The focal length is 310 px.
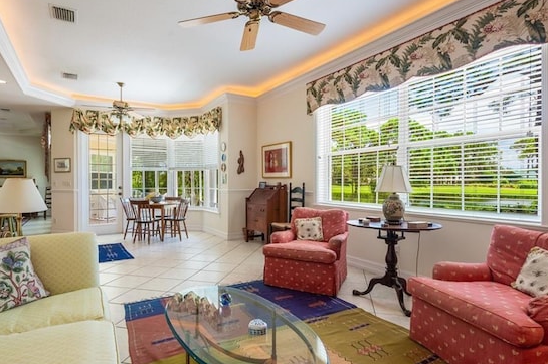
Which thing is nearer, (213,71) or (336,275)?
(336,275)

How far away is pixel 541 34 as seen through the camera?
2.50 meters

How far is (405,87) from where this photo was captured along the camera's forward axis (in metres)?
3.65

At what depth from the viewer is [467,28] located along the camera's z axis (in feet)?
9.61

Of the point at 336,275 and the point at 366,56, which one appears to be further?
the point at 366,56

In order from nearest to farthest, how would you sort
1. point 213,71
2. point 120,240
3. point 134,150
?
point 213,71 < point 120,240 < point 134,150

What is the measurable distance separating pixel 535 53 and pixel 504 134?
2.19ft

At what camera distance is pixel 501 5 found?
2714 mm

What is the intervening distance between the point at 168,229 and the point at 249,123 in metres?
2.86

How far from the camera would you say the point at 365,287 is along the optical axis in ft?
11.1

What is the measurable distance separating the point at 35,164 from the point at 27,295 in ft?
34.6

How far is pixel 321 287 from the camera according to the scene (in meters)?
3.09

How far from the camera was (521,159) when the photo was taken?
2773mm

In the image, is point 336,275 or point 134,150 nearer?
point 336,275

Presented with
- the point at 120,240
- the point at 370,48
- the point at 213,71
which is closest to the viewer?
the point at 370,48

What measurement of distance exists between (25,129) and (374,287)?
10806mm

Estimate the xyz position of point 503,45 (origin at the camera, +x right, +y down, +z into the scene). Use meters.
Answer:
(1.90, -1.13, 2.68)

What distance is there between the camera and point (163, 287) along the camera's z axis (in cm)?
329

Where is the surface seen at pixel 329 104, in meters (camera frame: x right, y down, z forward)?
(0.78, -1.11, 4.42)

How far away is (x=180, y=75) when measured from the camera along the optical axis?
16.1 feet

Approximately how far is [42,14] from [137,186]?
4317 mm

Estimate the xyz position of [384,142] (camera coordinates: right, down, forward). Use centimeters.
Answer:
(136, -49, 390)

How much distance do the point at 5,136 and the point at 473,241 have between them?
12.4 meters
